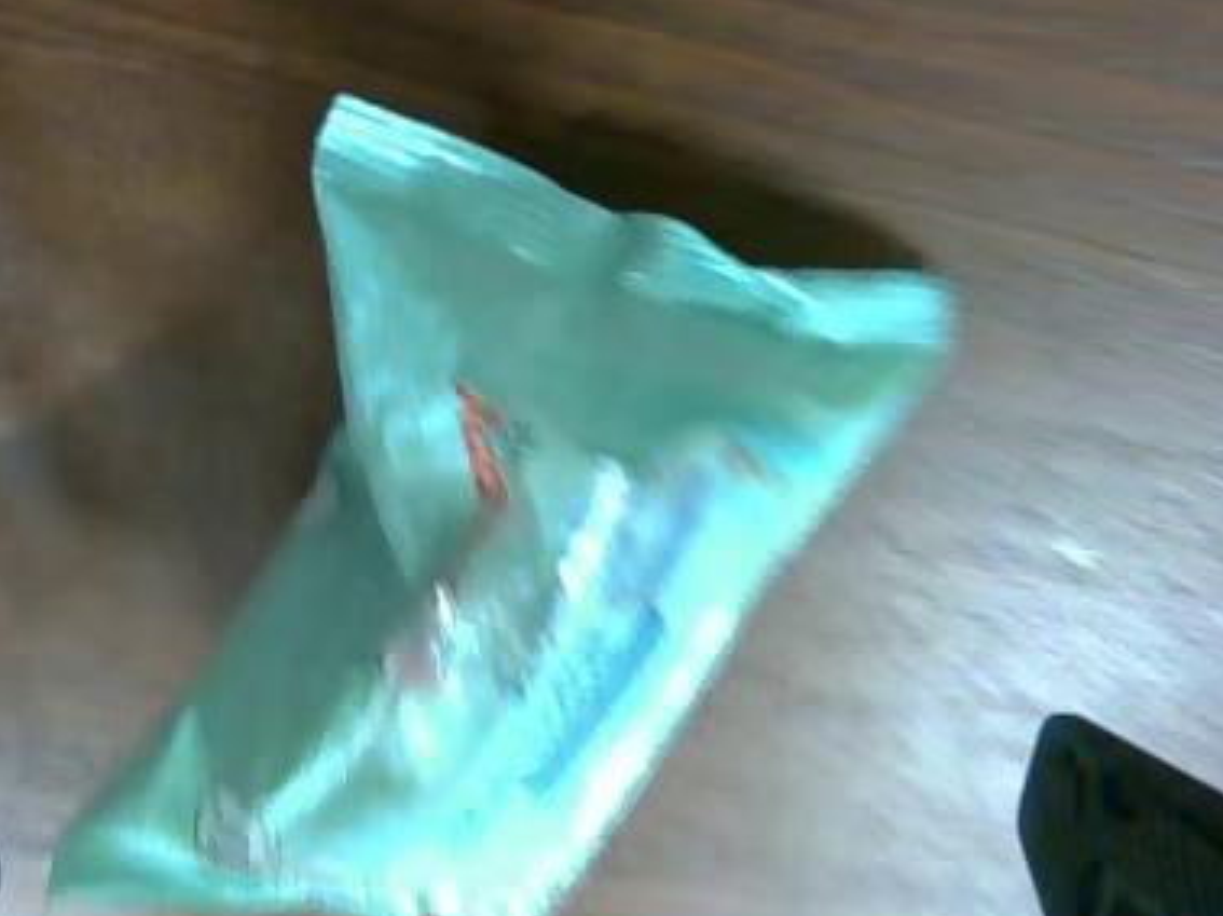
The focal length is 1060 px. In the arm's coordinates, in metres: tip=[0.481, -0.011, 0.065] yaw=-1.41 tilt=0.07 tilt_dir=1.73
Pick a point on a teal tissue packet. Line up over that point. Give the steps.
Teal tissue packet: at (626, 396)
Going straight down, the gripper lands at: (521, 595)
Gap right in the picture ≈ 0.010 m
Gap up in the picture ≈ 0.021 m
Picture right, in the arm's axes = (cos(yaw), sin(yaw)) = (cos(-1.41), sin(-1.41)) = (0.160, -0.987)
Picture up, in the arm's axes = (-sin(yaw), cos(yaw)) = (0.987, 0.160)
Move = gap right × picture right + gap up × picture up = 0.010 × (0.160, -0.987) + 0.021 × (0.987, 0.160) = (0.022, -0.007) m
Goal = tip + move = (0.481, -0.011) + (0.022, -0.007) = (0.503, -0.018) m
Length of the move = √(0.022² + (-0.007)²) = 0.023 m
Lined up already (within 0.02 m)? 0.023 ≥ 0.02, so no
